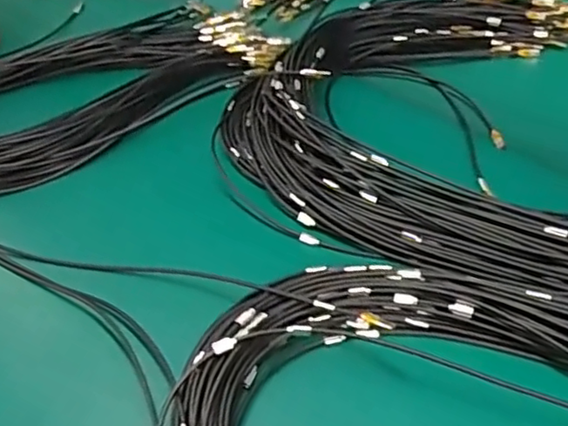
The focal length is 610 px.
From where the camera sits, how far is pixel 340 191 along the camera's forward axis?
1.866 ft

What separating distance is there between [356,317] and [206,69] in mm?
406

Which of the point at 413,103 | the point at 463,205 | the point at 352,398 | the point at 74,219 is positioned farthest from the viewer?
the point at 413,103

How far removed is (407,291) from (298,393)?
115mm

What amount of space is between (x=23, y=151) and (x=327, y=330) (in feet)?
1.279

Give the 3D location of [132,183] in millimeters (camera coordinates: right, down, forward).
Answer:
(-169, -33, 673)

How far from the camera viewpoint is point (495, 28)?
0.802 meters

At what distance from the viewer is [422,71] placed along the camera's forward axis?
76.9 cm

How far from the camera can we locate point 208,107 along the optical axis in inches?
28.96

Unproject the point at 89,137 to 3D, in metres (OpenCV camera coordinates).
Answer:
(-0.217, -0.085, 0.666)

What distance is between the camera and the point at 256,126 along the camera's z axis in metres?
0.646

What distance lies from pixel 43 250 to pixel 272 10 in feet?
1.693

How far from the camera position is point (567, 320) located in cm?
46.7

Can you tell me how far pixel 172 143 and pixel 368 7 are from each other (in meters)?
0.308

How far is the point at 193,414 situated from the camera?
0.412 meters

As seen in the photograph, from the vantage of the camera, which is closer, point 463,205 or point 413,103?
point 463,205

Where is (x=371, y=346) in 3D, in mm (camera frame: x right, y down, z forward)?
(66, 101, 478)

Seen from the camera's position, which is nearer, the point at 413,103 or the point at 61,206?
the point at 61,206

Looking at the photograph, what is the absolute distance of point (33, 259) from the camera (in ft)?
1.925

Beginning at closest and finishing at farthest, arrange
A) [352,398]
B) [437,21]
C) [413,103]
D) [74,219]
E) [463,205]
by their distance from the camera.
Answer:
[352,398] → [463,205] → [74,219] → [413,103] → [437,21]

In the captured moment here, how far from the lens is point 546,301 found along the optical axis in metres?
0.475

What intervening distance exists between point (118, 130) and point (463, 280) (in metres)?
0.403
